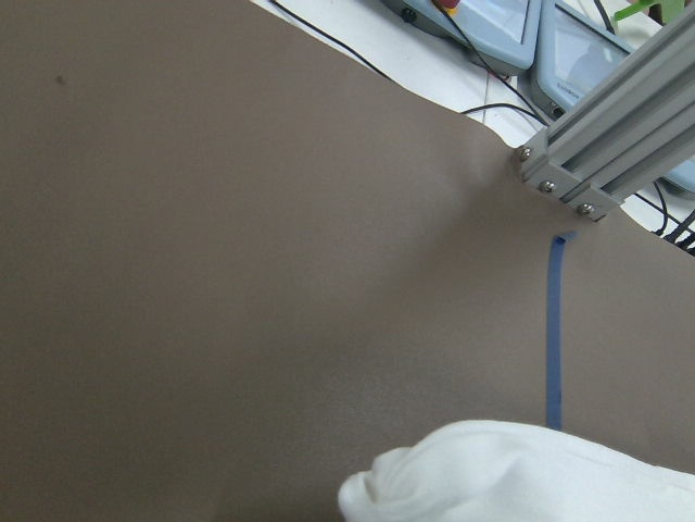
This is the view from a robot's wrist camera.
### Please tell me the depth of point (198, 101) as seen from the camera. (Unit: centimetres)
Roughly 24.9 cm from the viewpoint.

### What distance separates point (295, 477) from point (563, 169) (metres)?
~0.243 m

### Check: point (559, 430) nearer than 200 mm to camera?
No.

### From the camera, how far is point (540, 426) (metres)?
Point (540, 426) sits about 0.250 m away.

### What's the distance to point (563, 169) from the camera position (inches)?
The camera is 12.4 in from point (563, 169).

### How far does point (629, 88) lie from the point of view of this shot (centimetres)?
Point (629, 88) sits about 27.0 cm away.

